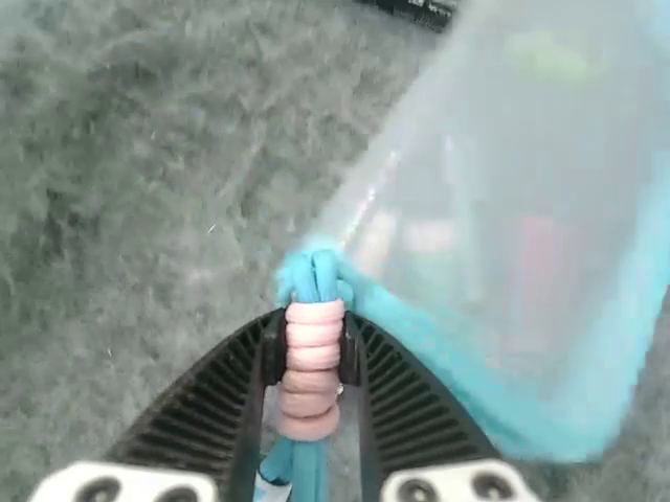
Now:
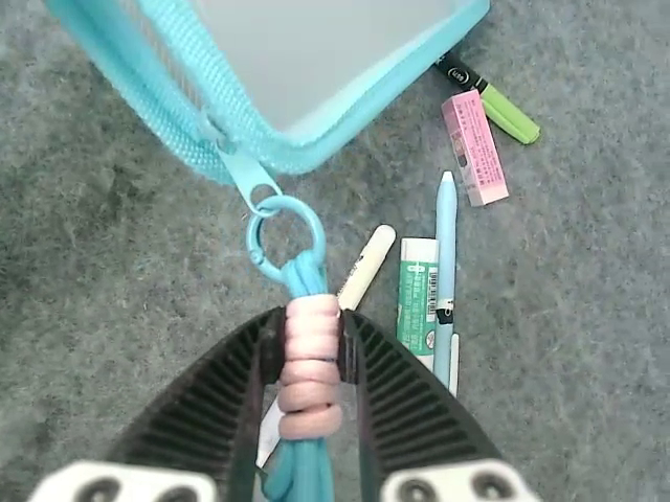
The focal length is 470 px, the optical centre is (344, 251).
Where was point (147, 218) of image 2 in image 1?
[95, 246]
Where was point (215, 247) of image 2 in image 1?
[182, 269]
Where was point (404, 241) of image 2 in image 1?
[408, 228]
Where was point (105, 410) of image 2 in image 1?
hidden
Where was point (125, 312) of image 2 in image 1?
[86, 362]
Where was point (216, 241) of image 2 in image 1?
[182, 261]
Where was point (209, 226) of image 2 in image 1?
[172, 245]
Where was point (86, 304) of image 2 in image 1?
[39, 359]
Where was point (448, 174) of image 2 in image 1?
[451, 139]
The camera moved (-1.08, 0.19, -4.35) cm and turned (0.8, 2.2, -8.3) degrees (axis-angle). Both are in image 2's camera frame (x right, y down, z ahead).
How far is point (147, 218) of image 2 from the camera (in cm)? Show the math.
In image 1: (95, 246)
Lens distortion: small
Without the rotation = (95, 246) rotated by (-0.8, -2.2, 8.3) degrees = (75, 215)
Shift in x = 75 - 147 = -72 px
Pixels from centre = 75 - 344 = -269 px
Depth = (focal length * move right - pixels from centre * move ahead) / shift = (470 * (-1.08) - (-269) * (-4.35)) / (-72) = (-507.6 - 1170.15) / (-72) = -1677.75 / (-72) = 23.3 cm
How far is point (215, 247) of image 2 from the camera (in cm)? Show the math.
In image 1: (182, 269)
Lens distortion: small
Without the rotation = (182, 269) rotated by (-0.8, -2.2, 8.3) degrees = (160, 251)
Shift in x = 160 - 215 = -55 px
Pixels from centre = 160 - 344 = -184 px
Depth = (focal length * move right - pixels from centre * move ahead) / shift = (470 * (-1.08) - (-184) * (-4.35)) / (-55) = (-507.6 - 800.4) / (-55) = -1308 / (-55) = 23.8 cm
